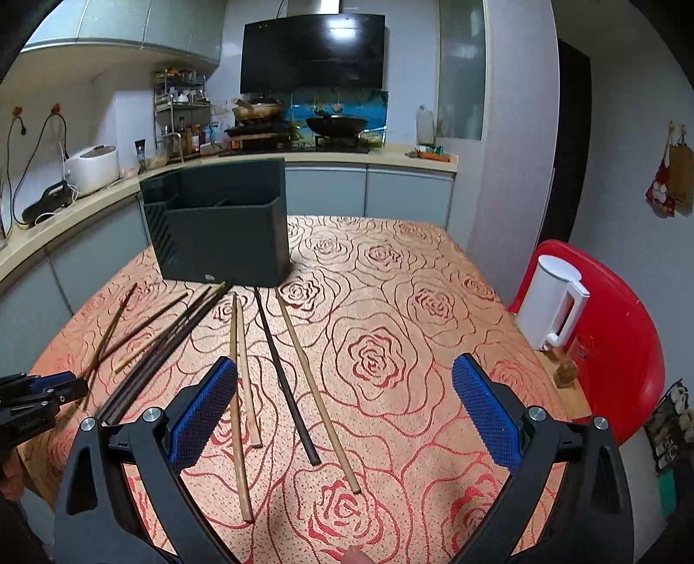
point <395, 459> camera distance (centimeters): 16.4
farther object (point <444, 460> | point <343, 232>): point <343, 232>
closer to camera (point <410, 176> vs point <265, 190>): point <265, 190>
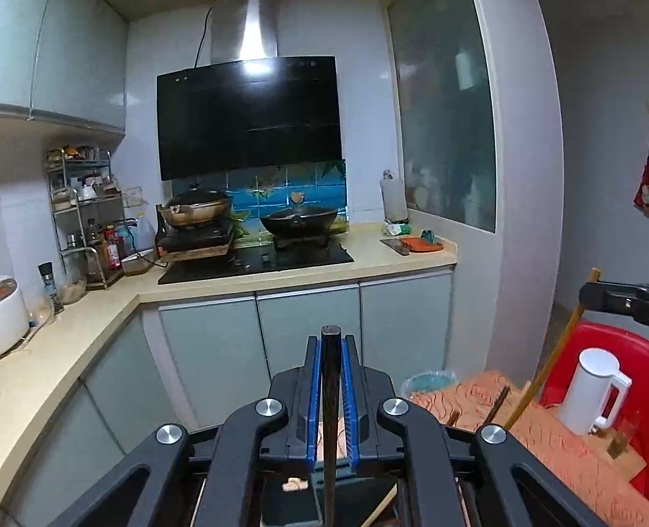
point <401, 4> camera distance (centimeters): 114.5
farther object (point <458, 448> | point <157, 363>): point <157, 363>
closer to camera (point <500, 296> vs point <368, 359>): point <500, 296>
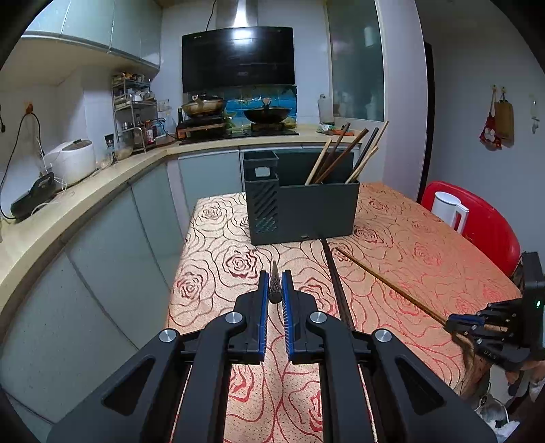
point <156, 121> camera distance (centimeters): 132.1
farther object (point <312, 323> | point <170, 145>): point <170, 145>
closer to camera (point <397, 273> vs point <94, 173>): point <397, 273>
